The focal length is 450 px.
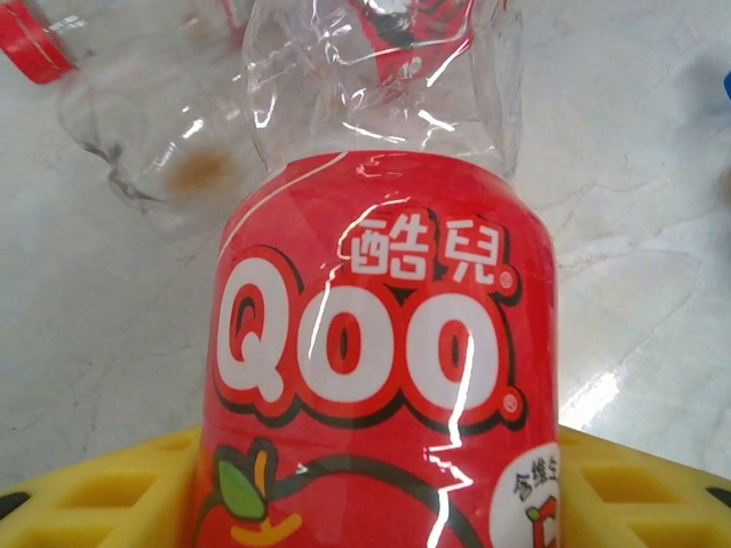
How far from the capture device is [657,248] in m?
0.216

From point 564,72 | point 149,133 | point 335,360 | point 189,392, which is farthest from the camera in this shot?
point 564,72

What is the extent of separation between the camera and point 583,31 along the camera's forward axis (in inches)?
9.57

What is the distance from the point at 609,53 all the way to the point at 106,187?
26.5 centimetres

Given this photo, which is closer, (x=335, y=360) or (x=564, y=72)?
(x=335, y=360)

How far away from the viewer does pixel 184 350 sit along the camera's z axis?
19.0 centimetres

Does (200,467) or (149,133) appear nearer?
(200,467)

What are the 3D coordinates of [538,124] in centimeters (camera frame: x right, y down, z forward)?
(8.8, -7.6, 22.8)

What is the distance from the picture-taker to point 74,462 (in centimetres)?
17.7

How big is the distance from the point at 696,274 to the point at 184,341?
0.783 ft

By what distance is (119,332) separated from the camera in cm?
19.0

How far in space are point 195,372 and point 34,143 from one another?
0.437 ft

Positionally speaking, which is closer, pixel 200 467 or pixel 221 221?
pixel 200 467

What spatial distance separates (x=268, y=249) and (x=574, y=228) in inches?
7.57

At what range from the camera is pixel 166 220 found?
0.202 m

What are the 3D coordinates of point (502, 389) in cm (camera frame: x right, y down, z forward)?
(1.8, 1.5, 5.8)

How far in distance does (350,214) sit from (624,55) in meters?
0.255

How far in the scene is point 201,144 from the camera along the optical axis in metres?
0.210

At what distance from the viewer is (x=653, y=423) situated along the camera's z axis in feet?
0.646

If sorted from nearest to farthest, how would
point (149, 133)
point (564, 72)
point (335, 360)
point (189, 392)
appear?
point (335, 360)
point (189, 392)
point (149, 133)
point (564, 72)

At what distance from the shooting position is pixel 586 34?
243 millimetres

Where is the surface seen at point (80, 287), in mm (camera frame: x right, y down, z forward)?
(-124, 6, 193)

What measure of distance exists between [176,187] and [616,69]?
23.4cm
